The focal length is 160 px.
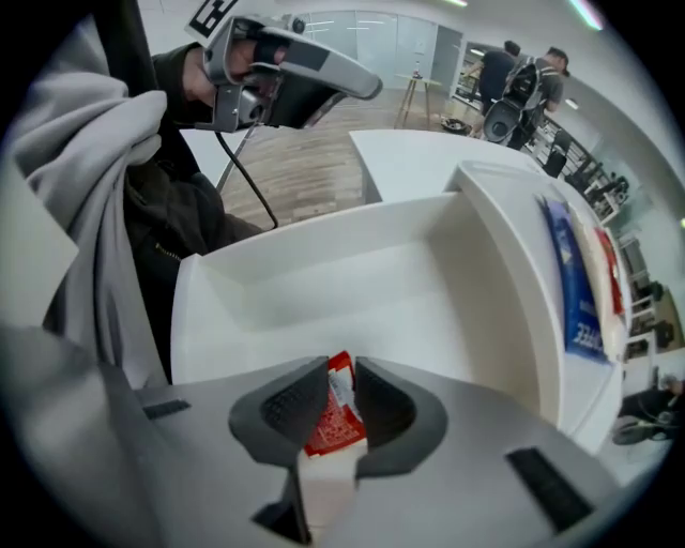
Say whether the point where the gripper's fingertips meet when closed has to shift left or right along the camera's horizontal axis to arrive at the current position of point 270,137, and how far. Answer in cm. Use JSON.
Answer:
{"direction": "left", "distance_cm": 108.1}

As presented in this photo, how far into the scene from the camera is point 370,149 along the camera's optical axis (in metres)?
0.226

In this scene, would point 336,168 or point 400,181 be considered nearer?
point 400,181

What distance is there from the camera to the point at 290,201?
122.1 cm

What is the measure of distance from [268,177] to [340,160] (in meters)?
0.757

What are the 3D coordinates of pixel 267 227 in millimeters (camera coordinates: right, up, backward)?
(-583, 384, -1128)

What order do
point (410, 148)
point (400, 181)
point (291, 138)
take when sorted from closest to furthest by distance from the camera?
point (400, 181) → point (410, 148) → point (291, 138)

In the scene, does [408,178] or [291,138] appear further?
[291,138]

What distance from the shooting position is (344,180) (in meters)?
1.292

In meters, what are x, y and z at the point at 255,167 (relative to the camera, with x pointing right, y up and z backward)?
(-1.017, 1.268, -1.507)

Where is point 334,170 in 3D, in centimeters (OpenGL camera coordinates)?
(-9.1, 100.8, -135.5)

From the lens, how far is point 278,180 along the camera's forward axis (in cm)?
135.5

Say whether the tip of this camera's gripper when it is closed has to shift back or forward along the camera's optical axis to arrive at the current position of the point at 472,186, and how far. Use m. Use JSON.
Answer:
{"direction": "back", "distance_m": 0.031}

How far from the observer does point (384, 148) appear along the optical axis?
22.7cm

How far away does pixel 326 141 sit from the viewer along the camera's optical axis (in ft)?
5.276

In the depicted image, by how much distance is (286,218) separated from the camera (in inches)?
45.22

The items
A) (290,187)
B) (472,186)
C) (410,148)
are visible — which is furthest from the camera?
(290,187)

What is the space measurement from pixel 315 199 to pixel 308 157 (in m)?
0.727

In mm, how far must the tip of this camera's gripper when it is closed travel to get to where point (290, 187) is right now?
1541

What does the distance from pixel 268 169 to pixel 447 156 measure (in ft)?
6.084

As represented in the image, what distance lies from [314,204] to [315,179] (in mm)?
351

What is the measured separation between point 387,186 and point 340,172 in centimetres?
143.5

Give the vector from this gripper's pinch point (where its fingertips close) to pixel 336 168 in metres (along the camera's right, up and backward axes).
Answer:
(-0.065, 1.098, -1.264)

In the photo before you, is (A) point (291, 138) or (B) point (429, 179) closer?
(B) point (429, 179)

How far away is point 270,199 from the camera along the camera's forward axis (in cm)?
125.1

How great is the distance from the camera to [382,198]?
0.180 m

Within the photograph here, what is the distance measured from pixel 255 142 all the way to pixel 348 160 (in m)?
1.632
